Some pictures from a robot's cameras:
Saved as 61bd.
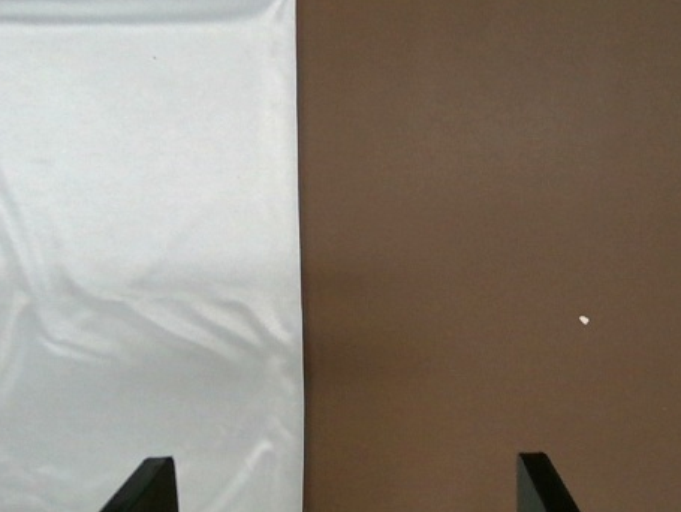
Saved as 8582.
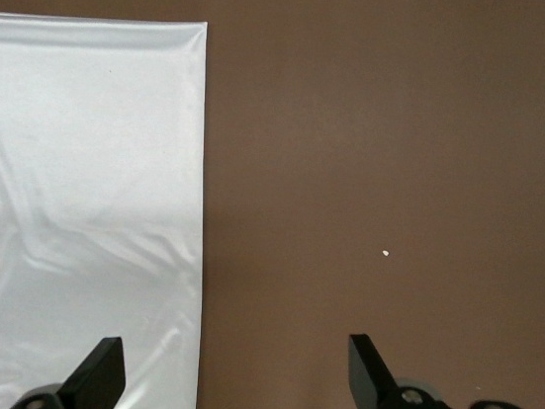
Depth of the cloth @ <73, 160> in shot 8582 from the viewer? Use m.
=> Close to 0.603 m.
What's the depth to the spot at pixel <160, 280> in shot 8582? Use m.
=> 0.628 m from the camera.
